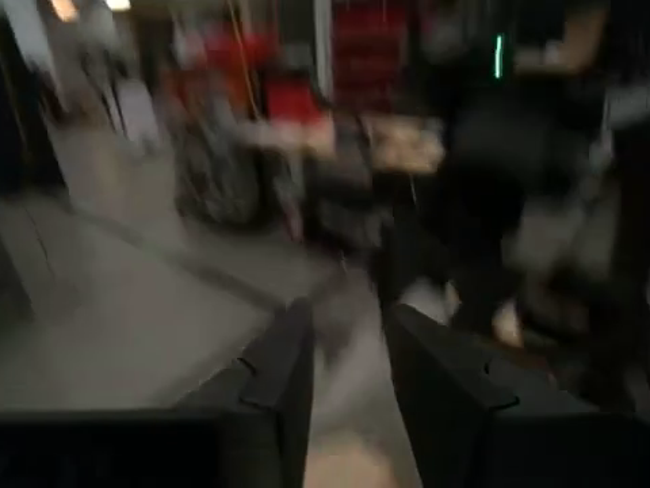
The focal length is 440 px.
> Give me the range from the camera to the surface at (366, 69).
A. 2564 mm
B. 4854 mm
B
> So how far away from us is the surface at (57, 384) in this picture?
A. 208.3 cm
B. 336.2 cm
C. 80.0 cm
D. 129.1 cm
A
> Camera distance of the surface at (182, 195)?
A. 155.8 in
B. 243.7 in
A
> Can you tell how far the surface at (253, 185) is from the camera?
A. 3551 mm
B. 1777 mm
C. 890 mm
A
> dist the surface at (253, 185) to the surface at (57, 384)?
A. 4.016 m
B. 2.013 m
B
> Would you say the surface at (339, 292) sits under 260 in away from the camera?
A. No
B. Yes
B
